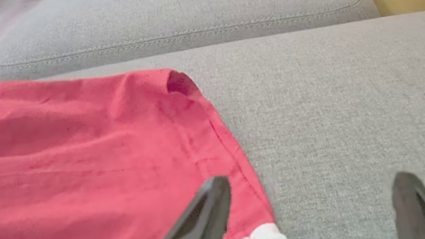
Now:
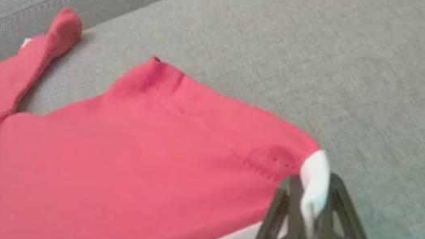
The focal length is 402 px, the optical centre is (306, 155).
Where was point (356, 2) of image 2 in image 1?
[405, 38]
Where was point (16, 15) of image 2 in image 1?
[138, 44]
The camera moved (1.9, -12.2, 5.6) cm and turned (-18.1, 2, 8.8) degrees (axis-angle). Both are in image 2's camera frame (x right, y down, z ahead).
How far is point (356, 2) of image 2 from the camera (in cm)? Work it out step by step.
Match in image 1: (405, 38)
Lens distortion: small
With the camera's turn undone = (405, 38) rotated by (18.1, -2, -8.8) degrees = (373, -133)
Disparity in y = -133 - 2 = -135 px
Pixels from centre = -133 - 155 = -288 px
Depth = (focal length * move down - pixels from centre * move ahead) / disparity = (402 * (-12.2) - (-288) * 5.6) / (-135) = (-4904.4 - (-1612.8)) / (-135) = -3291.6 / (-135) = 24.4 cm
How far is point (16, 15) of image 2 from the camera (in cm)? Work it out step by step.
Match in image 1: (138, 44)
Lens distortion: too large to triangulate
Estimated depth ≈ 38.4 cm
